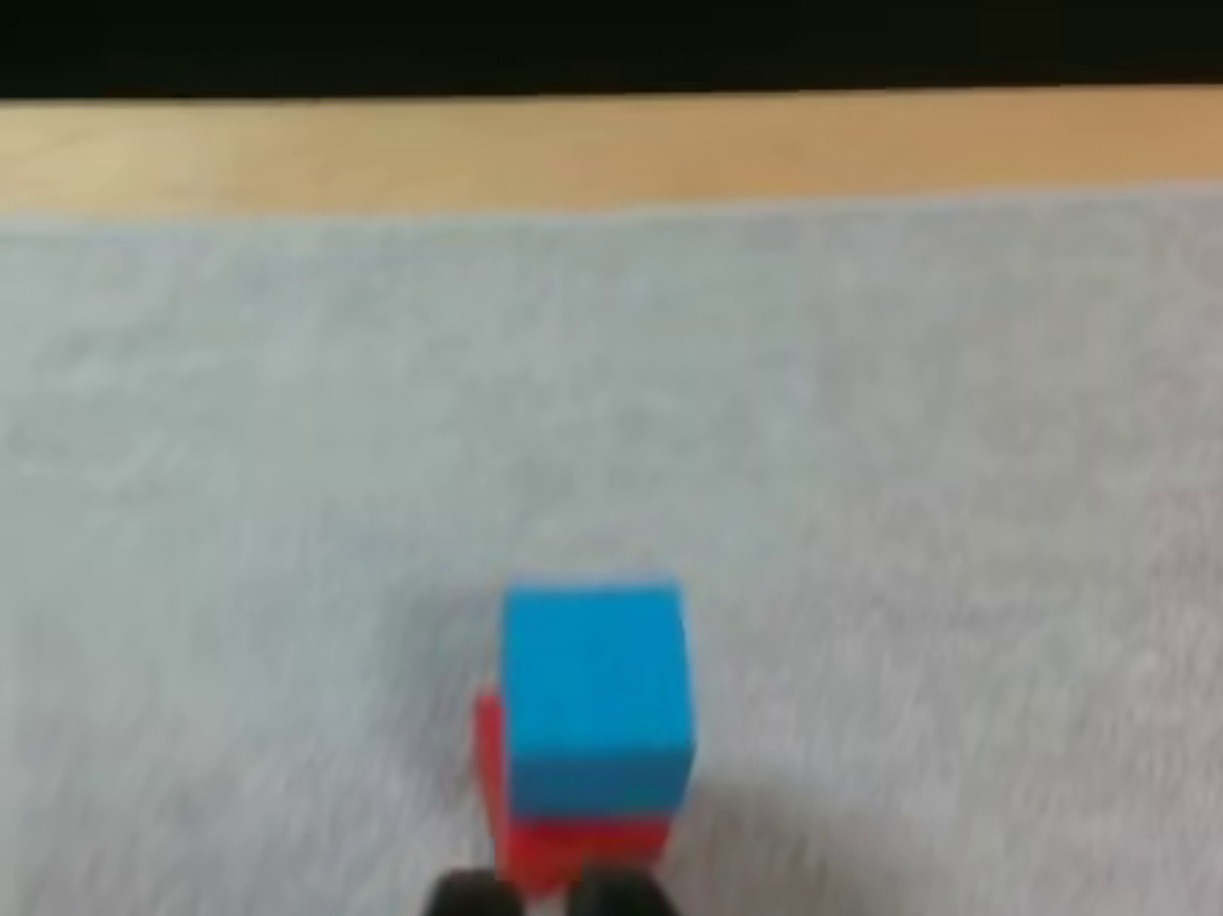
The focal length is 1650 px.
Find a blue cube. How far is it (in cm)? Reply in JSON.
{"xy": [593, 656], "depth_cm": 35.5}
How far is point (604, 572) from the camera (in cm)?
45.2
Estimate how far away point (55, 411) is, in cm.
47.6
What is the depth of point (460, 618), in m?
0.445
